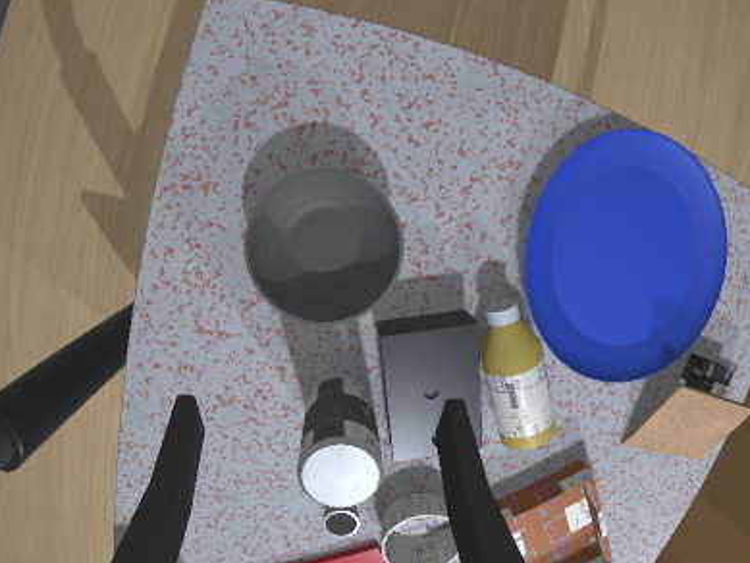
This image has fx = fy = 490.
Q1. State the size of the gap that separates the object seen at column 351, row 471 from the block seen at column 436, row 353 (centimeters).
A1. 1

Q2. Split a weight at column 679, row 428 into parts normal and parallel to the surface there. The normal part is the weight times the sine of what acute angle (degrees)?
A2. 64

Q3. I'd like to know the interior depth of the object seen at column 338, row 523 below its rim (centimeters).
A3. 2

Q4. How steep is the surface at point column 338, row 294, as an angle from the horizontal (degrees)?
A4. 47

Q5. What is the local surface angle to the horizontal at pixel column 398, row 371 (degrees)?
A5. 0

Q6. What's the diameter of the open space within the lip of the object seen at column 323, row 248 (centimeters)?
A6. 12

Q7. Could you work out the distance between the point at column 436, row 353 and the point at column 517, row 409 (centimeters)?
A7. 9

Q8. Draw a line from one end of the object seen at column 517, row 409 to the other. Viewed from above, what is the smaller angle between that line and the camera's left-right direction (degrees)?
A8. 72

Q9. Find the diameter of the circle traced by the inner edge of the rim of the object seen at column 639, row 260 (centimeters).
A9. 25

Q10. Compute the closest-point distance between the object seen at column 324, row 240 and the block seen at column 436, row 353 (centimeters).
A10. 2

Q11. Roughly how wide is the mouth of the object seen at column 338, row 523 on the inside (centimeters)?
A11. 3

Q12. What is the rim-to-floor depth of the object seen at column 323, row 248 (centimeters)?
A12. 4

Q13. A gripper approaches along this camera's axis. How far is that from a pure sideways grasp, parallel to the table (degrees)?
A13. 78

